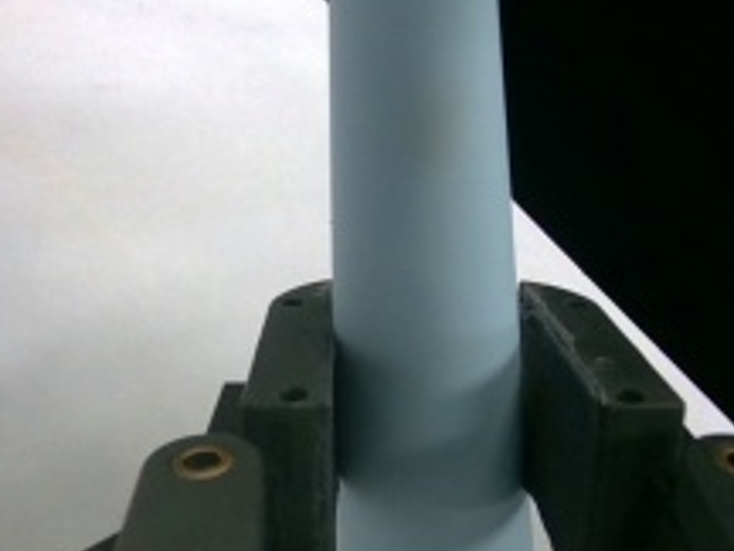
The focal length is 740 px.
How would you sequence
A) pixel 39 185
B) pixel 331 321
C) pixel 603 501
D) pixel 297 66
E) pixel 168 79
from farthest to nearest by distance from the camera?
pixel 297 66 → pixel 168 79 → pixel 39 185 → pixel 331 321 → pixel 603 501

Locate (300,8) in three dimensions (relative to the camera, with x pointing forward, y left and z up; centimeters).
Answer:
(41.8, 3.7, 15.0)

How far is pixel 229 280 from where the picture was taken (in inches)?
8.44

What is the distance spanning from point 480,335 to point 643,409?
22 mm

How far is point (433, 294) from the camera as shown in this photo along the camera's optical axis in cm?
8.8

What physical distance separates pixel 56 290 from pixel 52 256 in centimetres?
1.1

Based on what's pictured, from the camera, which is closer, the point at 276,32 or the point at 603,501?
the point at 603,501

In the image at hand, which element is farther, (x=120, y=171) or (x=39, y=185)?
(x=120, y=171)

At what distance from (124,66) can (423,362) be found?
8.10 inches

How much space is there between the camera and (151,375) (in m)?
0.17

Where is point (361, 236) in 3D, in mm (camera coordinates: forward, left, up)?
(90, 1, 5)

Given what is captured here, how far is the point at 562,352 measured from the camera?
0.285 ft

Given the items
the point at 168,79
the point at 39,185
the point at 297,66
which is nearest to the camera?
the point at 39,185

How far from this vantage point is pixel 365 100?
3.48 inches

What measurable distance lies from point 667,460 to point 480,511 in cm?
2.6

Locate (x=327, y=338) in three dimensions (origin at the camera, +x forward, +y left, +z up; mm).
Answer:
(93, 5, -8)

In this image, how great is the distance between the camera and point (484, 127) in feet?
0.29

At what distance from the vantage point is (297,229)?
260 millimetres

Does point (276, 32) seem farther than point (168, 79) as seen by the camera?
Yes

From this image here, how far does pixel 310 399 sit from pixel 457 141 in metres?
0.04

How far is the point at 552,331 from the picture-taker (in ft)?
0.30

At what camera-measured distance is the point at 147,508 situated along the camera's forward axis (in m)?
0.06
